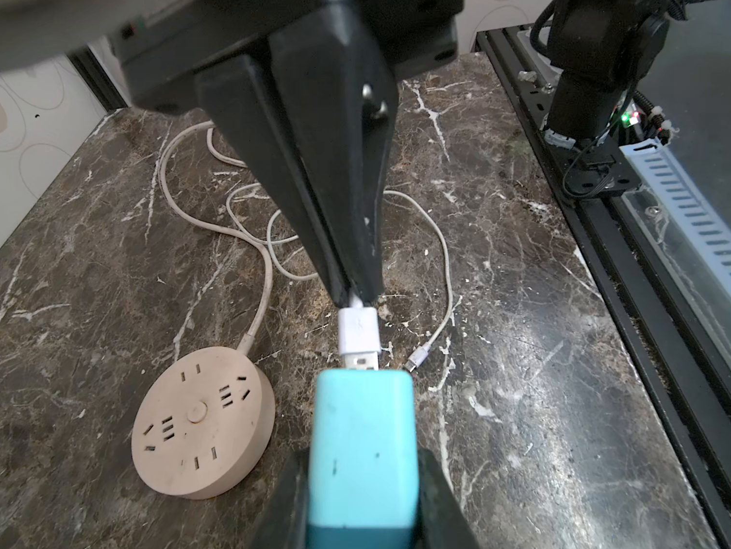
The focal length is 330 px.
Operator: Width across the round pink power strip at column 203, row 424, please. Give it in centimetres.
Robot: 10.4 cm.
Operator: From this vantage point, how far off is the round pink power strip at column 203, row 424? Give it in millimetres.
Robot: 241 mm.
